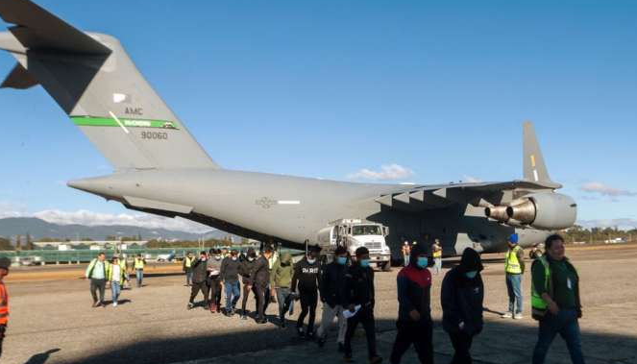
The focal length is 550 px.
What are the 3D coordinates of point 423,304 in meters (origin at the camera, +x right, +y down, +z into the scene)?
(1.24, 1.46, 6.58)

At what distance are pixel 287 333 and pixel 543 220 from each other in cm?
1616

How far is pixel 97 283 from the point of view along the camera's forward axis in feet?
49.8

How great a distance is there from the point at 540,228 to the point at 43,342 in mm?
19666

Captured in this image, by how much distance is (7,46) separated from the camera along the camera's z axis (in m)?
19.5

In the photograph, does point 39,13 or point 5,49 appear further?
point 5,49

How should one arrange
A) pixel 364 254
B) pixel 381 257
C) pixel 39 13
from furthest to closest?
pixel 381 257
pixel 39 13
pixel 364 254

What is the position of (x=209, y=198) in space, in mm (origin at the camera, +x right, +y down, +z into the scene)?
(-4481, 675, 22904)

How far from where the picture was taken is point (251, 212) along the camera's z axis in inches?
954

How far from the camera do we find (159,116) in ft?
73.2

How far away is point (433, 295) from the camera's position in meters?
15.6

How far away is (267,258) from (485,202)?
56.5 ft

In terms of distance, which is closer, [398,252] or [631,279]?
[631,279]

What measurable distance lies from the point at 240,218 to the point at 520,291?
1482 centimetres

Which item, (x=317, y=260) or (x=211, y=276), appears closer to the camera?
(x=317, y=260)

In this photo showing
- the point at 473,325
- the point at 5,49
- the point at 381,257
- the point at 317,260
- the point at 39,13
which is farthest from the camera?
the point at 381,257

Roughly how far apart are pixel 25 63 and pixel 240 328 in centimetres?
1472

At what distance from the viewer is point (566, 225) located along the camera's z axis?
77.8ft

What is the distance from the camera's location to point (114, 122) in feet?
70.2

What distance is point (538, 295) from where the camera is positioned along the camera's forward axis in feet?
20.4

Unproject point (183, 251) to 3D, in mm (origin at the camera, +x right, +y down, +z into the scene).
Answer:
(-13013, 6694, 53694)

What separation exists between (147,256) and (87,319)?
44.4 m

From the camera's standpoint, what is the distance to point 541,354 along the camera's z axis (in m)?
6.23
